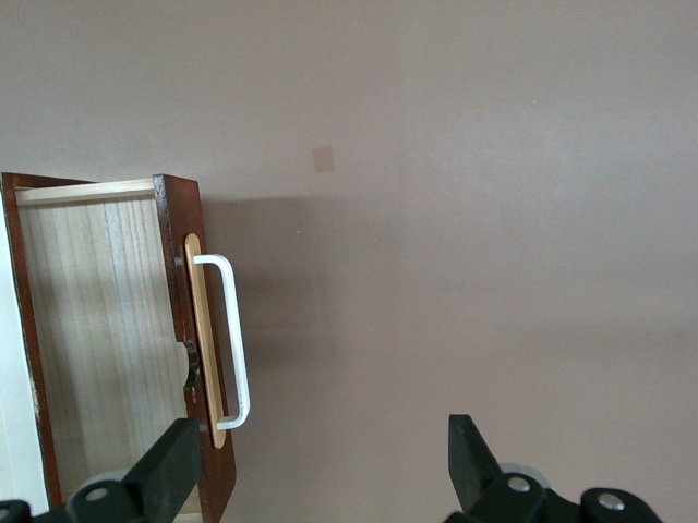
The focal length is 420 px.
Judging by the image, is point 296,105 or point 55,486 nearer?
point 55,486

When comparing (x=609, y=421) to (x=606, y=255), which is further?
(x=609, y=421)

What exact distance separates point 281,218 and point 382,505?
416 mm

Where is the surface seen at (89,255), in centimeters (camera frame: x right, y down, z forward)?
(-24.3, -1.1, 38.9)

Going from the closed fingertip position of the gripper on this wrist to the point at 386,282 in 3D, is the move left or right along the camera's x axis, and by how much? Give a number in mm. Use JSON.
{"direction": "right", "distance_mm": 55}

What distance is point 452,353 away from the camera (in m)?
0.55

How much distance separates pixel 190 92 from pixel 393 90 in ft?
0.80

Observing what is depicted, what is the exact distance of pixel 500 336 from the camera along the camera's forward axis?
53.9 centimetres

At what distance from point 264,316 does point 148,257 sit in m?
0.18

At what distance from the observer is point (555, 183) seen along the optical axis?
0.51m

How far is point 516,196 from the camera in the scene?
0.51 meters

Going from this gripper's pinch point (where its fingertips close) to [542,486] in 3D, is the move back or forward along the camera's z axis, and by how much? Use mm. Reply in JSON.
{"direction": "back", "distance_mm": 60}

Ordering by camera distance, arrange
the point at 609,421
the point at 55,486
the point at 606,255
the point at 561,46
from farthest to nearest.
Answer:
the point at 609,421 > the point at 606,255 > the point at 561,46 > the point at 55,486

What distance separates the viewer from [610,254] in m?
0.52

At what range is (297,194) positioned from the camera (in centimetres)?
52.0

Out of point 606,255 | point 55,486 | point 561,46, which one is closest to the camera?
point 55,486

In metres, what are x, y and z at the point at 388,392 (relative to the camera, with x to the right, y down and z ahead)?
(0.048, 0.166, 0.558)

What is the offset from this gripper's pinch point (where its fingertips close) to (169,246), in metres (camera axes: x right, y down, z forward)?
(-0.138, -0.069, 0.183)

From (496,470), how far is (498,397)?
480 mm

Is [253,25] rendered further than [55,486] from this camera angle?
Yes

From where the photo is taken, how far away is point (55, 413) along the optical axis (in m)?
0.39

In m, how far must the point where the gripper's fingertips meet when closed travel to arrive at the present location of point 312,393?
0.42

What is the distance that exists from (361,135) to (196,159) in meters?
0.20

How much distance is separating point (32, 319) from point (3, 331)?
0.086ft

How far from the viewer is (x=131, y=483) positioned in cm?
10.9

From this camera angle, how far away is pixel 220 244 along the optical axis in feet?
1.75

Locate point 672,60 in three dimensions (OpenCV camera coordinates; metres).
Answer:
(0.364, -0.236, 0.481)
